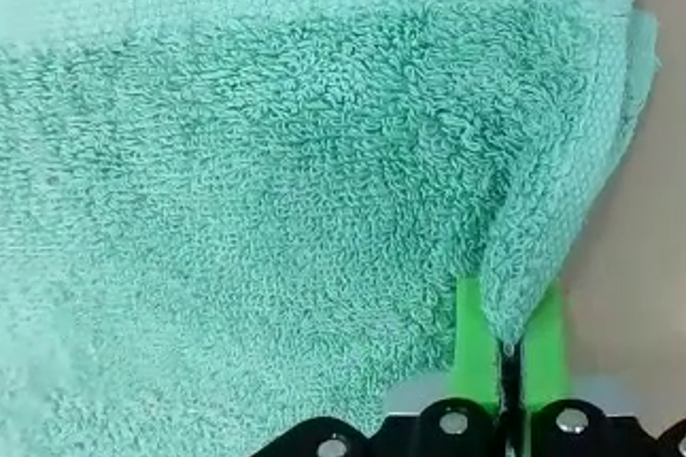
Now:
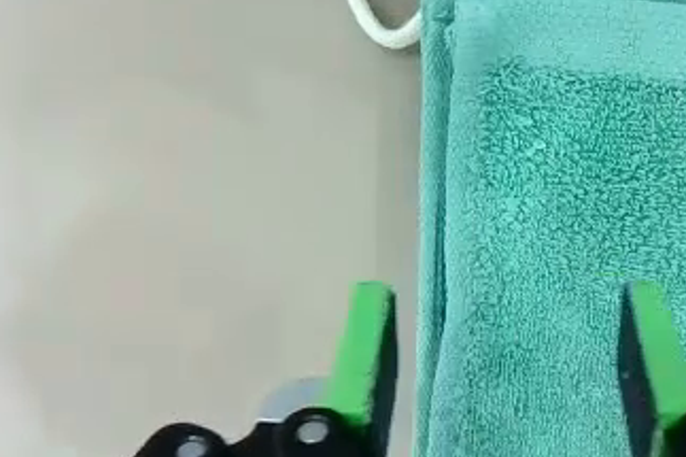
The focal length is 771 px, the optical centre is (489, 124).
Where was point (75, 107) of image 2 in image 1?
out of view
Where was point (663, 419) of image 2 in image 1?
on the gripper
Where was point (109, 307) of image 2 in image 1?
out of view
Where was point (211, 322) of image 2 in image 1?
out of view
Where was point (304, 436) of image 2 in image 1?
on the gripper
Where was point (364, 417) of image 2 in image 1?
on the gripper
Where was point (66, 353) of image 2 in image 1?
out of view
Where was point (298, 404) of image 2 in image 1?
on the gripper
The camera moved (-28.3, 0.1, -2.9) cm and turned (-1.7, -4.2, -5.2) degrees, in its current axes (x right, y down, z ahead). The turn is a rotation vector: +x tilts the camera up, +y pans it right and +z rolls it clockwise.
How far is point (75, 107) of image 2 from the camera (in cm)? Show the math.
Same point in image 1: out of view, so can't triangulate
Depth ≈ 21.8 cm
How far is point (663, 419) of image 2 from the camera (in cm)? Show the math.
Same point in image 1: it moves with the camera, so can't triangulate
Depth ≈ 10.4 cm
